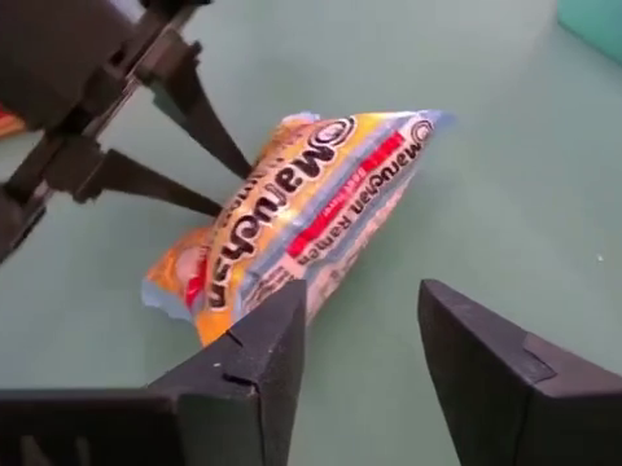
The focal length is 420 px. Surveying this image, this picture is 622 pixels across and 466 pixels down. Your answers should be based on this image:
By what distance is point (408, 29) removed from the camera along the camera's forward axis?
0.285 meters

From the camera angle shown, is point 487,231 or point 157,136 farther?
point 157,136

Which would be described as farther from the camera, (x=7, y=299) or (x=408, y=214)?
(x=7, y=299)

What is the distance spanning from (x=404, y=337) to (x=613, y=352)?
3.21 inches

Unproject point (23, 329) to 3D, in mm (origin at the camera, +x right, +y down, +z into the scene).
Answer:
(-178, 60, 270)

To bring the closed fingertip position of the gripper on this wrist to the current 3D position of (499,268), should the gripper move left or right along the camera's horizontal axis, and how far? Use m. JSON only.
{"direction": "right", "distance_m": 0.069}

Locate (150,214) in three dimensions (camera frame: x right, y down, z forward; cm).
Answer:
(-10.4, -1.2, 28.2)

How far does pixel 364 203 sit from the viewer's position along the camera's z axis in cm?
16.7

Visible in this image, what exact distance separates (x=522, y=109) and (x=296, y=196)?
144 millimetres

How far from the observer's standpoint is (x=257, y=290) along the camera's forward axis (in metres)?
0.159

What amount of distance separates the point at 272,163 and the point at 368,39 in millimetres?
168

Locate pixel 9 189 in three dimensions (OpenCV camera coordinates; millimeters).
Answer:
(-125, -18, 181)

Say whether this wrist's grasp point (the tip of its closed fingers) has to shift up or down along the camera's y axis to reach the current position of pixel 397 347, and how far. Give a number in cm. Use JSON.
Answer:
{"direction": "down", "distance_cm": 3.2}

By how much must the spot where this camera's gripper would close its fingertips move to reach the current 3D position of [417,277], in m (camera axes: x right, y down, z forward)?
(0.035, 0.002, 0.091)

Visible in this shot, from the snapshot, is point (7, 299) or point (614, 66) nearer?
point (614, 66)

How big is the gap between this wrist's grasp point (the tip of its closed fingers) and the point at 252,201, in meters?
0.079

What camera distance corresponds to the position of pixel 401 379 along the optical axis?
7.12 inches

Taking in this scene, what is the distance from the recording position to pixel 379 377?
0.185 meters

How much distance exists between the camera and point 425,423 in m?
0.169

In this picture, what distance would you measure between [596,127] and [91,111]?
23.8 centimetres

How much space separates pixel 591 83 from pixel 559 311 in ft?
0.425

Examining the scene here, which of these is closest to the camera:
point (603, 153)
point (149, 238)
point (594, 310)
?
point (594, 310)

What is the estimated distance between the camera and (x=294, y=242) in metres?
0.160

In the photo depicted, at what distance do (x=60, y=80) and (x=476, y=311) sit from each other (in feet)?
0.564

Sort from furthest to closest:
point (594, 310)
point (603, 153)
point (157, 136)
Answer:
point (157, 136), point (603, 153), point (594, 310)

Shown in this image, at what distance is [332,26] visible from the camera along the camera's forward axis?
1.031ft

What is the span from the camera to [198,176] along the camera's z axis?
0.283m
